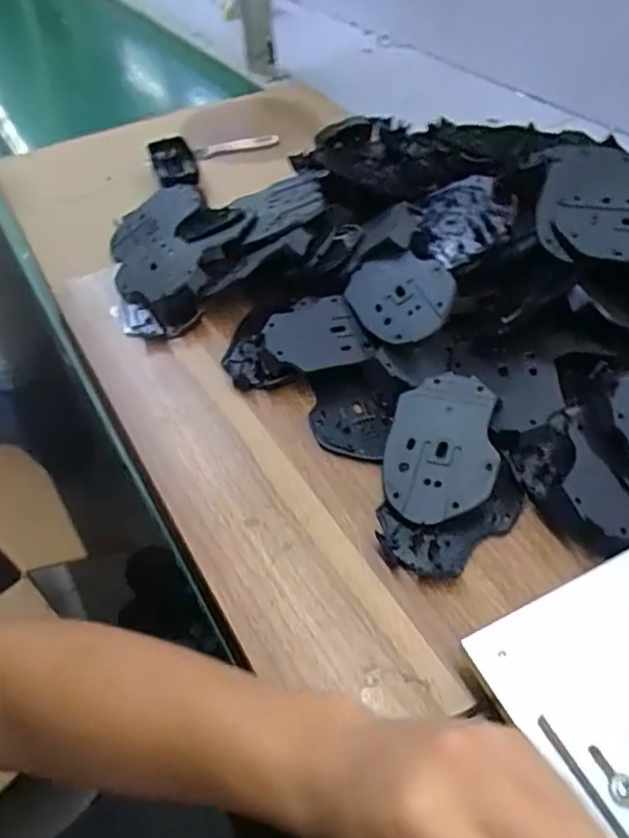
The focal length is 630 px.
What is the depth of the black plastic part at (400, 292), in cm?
50.3
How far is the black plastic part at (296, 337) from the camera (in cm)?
51.4
